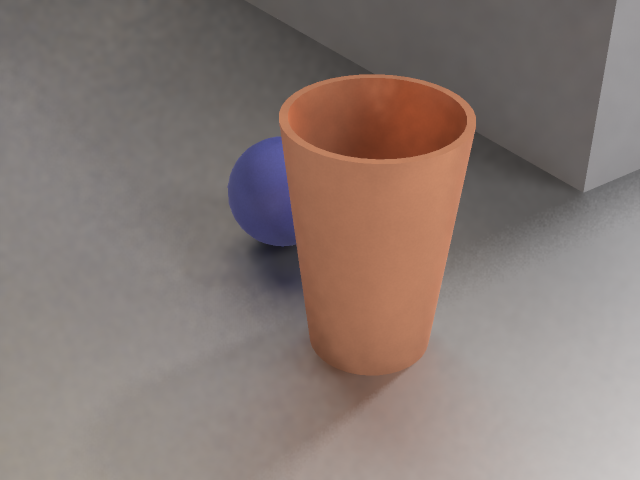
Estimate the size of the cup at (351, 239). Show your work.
Physical span ~ 10.7 cm
Edges: (325, 360), (387, 75)
Span in the image = sqrt((387 - 325)**2 + (360 - 75)**2) = 292 px
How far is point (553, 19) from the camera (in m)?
0.455
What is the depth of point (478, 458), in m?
0.332
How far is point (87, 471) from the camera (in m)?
0.327
